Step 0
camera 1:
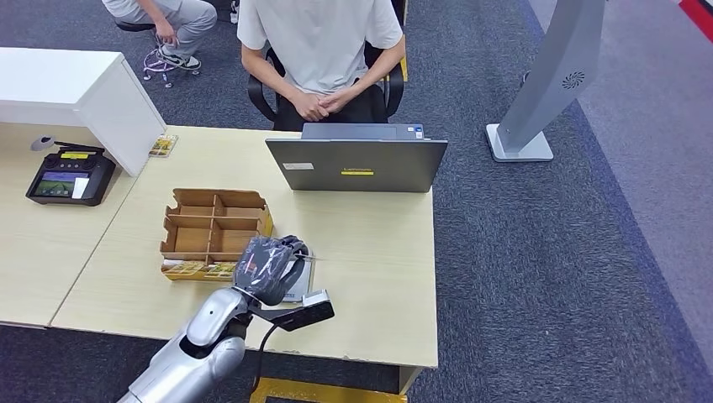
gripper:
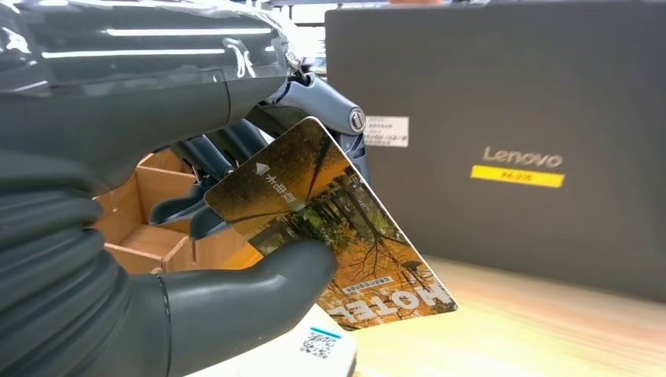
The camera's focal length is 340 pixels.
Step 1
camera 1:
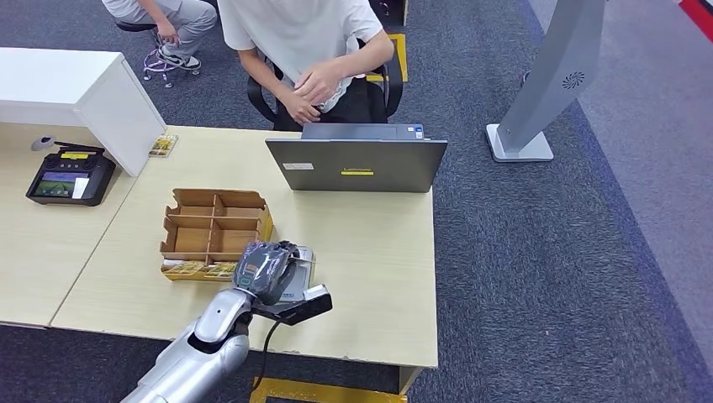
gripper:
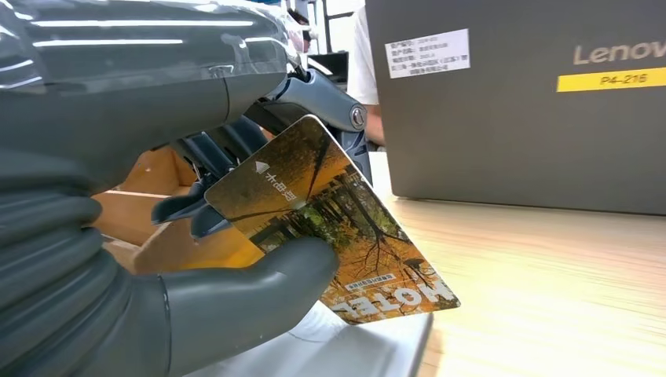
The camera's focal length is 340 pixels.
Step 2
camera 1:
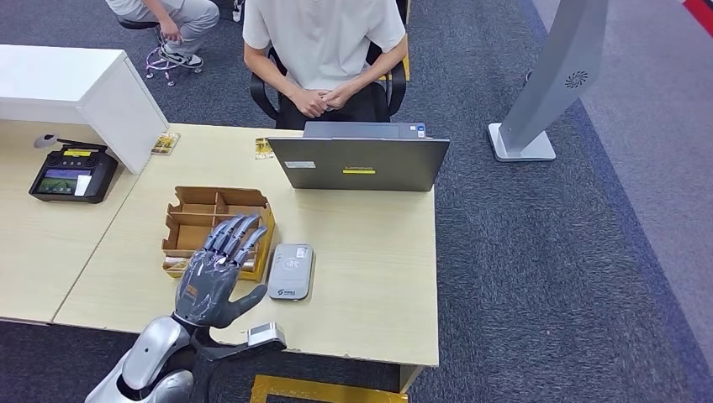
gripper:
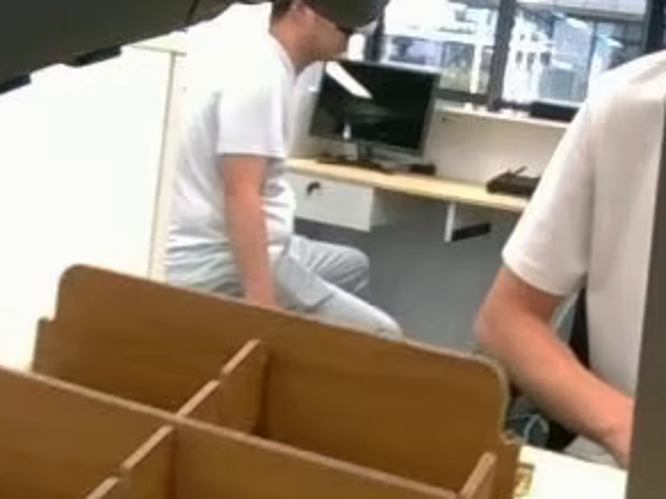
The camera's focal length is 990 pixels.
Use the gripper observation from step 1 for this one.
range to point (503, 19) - 209 mm.
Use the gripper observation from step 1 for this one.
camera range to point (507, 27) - 211 mm.
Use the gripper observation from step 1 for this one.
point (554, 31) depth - 202 mm.
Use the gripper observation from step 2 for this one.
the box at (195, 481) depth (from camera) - 295 mm.
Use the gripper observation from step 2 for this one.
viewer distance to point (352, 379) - 317 mm.
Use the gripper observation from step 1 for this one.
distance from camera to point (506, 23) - 210 mm.
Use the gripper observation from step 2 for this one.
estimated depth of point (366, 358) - 314 mm.
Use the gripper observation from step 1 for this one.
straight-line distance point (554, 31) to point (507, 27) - 26 mm.
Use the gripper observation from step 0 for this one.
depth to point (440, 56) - 243 mm.
